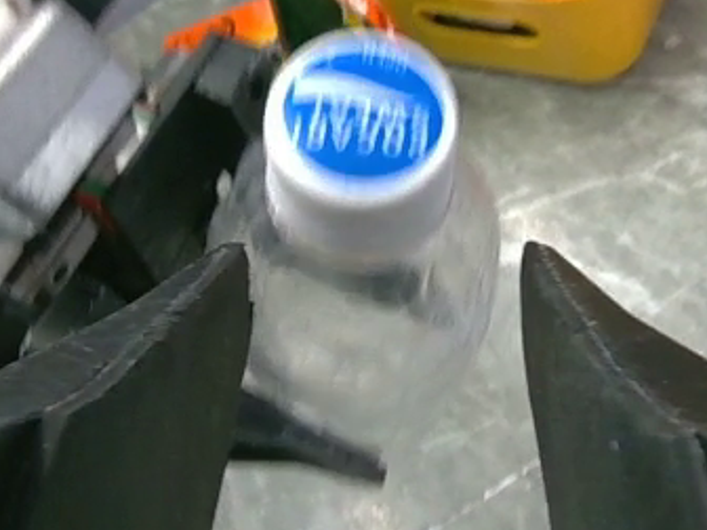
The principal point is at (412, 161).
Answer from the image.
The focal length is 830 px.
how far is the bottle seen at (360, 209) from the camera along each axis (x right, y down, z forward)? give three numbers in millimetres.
(-7, 7, 121)
